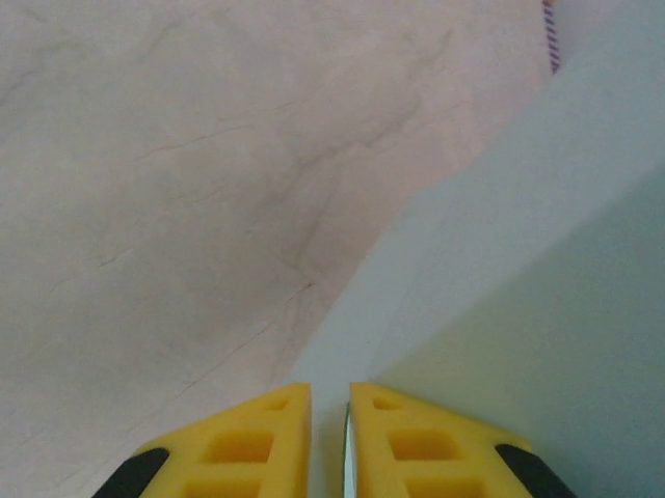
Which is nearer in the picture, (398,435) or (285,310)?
(398,435)

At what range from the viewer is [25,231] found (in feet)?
0.59

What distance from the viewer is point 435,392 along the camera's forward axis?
78mm

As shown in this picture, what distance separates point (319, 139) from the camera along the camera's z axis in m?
0.29

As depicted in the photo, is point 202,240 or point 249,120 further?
point 249,120

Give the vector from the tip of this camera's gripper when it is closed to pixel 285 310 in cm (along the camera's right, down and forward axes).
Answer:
(-2.8, 0.4, 17.2)

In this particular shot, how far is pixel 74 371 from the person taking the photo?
18.9 centimetres

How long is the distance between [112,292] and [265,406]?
15.5 cm

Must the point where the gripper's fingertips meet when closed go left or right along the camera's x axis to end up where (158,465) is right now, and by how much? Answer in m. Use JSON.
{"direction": "left", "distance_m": 0.025}

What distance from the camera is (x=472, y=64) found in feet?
1.38

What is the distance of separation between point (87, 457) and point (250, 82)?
0.729 ft

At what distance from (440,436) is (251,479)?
0.105 feet

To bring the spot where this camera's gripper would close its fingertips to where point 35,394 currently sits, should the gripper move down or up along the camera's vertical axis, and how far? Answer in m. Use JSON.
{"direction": "down", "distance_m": 0.029}

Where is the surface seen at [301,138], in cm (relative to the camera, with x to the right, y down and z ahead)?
(-1.7, -7.6, 27.7)

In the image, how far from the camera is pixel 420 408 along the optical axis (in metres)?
0.07

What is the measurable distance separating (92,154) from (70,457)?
0.469ft

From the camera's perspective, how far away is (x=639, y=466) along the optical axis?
0.207ft

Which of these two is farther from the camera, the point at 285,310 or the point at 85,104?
the point at 285,310

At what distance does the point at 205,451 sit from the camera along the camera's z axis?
0.06m

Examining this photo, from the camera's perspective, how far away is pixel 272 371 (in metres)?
0.26

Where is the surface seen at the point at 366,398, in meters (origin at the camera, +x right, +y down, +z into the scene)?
(0.008, 0.029, 0.080)

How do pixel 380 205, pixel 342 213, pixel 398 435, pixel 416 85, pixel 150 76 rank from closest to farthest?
pixel 398 435 → pixel 150 76 → pixel 342 213 → pixel 380 205 → pixel 416 85

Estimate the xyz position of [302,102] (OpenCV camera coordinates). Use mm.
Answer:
(-16, -102, 279)

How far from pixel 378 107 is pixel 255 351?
0.21m

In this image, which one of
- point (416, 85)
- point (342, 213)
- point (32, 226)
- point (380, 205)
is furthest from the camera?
point (416, 85)

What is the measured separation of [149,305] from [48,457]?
3.08 inches

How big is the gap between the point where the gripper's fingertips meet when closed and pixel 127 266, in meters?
0.15
